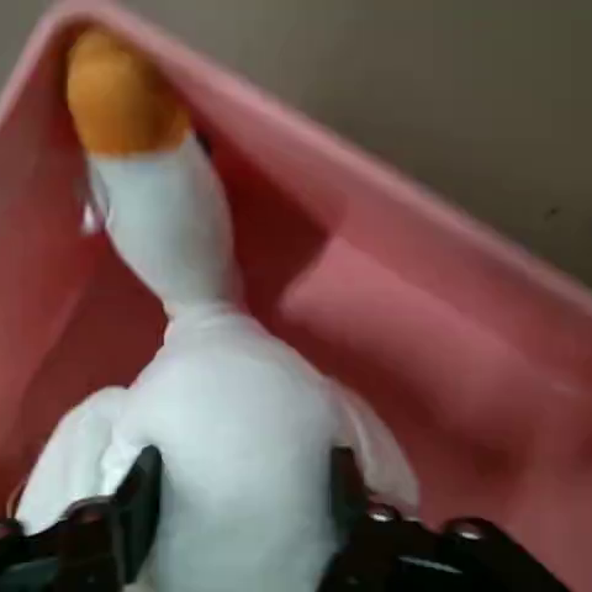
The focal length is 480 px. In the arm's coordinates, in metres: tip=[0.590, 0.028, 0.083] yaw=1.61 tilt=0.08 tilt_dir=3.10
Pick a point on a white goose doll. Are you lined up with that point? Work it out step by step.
White goose doll: pixel (207, 431)
Where the gripper would land: (250, 465)
Error right in the image ≈ -0.010 m
Error up in the image ≈ 0.018 m
Image right, in the arm's axes = (cos(yaw), sin(yaw)) = (cos(1.61), sin(1.61)) = (-0.039, 0.999)
Image up, in the arm's axes = (-sin(yaw), cos(yaw)) = (-0.999, -0.039)
Move = error right * image right + error up * image up = -0.010 * (-0.039, 0.999) + 0.018 * (-0.999, -0.039) = (-0.018, -0.011) m
New position = tip + move = (0.590, 0.028) + (-0.018, -0.011) = (0.572, 0.017) m
Distance to move = sqrt((-0.018)^2 + (-0.011)^2) = 0.021 m
Lined up (within 0.02 m)? 0.021 >= 0.02, so no
